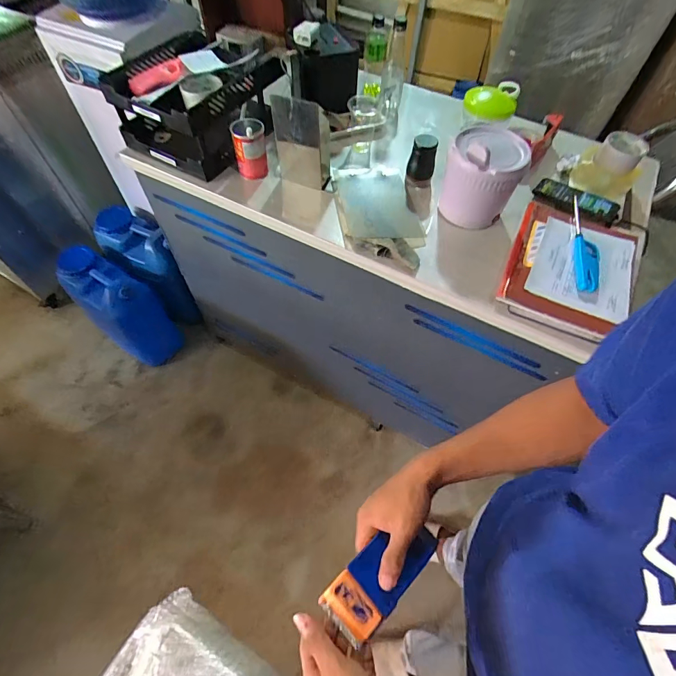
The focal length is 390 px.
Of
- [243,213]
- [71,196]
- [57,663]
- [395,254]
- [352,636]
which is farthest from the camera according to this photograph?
[71,196]

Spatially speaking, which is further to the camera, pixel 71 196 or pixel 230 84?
pixel 71 196

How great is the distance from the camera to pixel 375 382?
1.146 meters

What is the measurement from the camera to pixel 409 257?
757mm

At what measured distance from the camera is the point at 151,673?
42.4 cm

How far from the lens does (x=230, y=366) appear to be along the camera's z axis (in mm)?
1536

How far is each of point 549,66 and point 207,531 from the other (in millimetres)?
2239

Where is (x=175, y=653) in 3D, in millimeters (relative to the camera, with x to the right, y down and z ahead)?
(-181, 350, 435)

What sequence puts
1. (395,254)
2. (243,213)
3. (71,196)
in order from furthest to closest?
(71,196) > (243,213) > (395,254)

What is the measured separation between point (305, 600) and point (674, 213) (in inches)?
88.84

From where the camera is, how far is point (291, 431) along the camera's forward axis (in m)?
1.407

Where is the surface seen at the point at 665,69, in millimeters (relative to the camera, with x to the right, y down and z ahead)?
(1314, -1080, 1571)

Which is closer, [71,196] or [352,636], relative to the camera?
[352,636]

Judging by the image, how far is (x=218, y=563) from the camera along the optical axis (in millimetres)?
1205

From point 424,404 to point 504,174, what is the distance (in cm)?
67.9

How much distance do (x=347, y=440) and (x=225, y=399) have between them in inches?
19.64

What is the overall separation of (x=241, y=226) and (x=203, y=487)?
89.7cm

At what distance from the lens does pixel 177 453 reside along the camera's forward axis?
1.394 meters

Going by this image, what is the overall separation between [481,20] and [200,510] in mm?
2168

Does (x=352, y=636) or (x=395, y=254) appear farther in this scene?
(x=395, y=254)

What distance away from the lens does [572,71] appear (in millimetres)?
1653

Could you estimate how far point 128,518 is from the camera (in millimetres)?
1298

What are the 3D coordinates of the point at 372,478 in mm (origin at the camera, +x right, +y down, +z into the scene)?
(123, 504, 1402)
